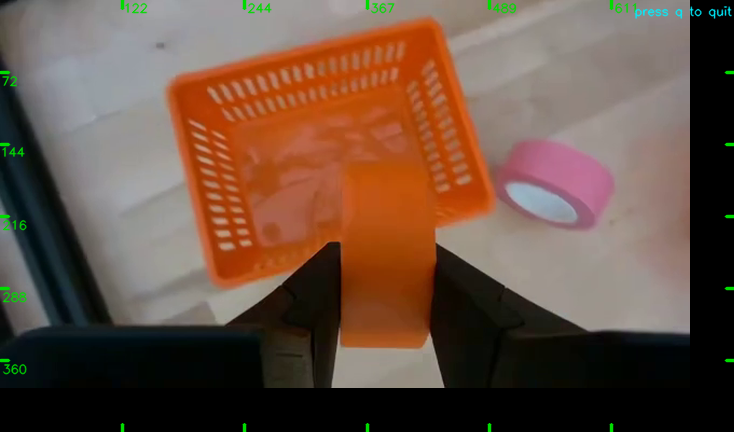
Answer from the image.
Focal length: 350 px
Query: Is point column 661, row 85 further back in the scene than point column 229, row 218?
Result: yes
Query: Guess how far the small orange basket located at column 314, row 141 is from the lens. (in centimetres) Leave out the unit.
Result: 23.6
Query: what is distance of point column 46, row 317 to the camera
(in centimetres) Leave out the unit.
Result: 20.2
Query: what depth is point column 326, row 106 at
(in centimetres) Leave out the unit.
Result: 23.9
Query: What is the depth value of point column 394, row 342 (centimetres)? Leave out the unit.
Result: 9.6
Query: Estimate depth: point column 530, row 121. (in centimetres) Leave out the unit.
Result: 25.0
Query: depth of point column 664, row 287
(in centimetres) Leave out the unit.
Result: 24.4
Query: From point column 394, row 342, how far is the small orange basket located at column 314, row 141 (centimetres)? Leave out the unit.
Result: 16.4
